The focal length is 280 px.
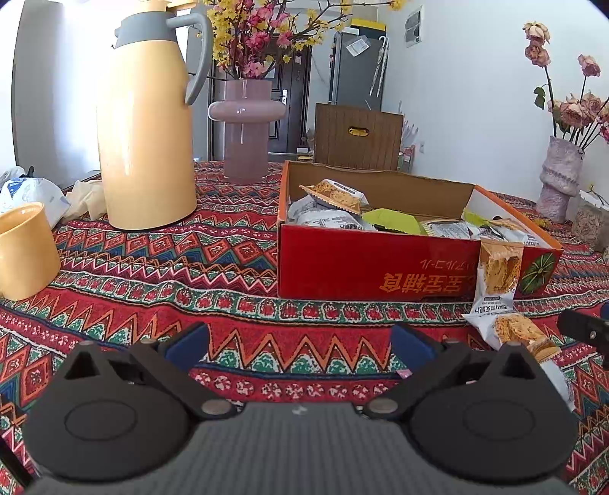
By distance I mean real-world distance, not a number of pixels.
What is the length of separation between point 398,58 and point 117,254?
2860mm

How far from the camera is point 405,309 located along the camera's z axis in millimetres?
239

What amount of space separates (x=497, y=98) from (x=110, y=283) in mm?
1506

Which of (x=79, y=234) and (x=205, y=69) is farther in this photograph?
(x=79, y=234)

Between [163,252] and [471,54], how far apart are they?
1715mm

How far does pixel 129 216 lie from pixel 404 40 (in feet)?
8.913

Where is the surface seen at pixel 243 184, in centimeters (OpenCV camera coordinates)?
(-10.9, -13.2, 52.3)

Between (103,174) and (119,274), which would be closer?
(119,274)

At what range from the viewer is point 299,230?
20.5 cm

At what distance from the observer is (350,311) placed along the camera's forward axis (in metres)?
0.233

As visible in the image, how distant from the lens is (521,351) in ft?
0.234

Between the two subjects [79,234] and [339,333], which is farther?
[79,234]

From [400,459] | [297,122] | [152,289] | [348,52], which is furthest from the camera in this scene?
[297,122]

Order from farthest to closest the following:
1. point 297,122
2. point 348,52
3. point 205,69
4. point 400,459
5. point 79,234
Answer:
point 297,122, point 348,52, point 79,234, point 205,69, point 400,459

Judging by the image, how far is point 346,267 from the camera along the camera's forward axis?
223mm

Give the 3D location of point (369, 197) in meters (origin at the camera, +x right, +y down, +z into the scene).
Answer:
(0.107, -0.088, 0.429)

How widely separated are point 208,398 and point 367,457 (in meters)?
0.040

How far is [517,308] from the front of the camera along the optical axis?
0.792ft

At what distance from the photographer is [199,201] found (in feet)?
1.412

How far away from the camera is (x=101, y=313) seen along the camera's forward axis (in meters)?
0.197

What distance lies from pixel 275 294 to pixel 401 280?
0.359ft

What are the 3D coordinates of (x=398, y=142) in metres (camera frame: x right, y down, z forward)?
(0.434, -0.496, 1.143)

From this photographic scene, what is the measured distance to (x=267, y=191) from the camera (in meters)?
0.487
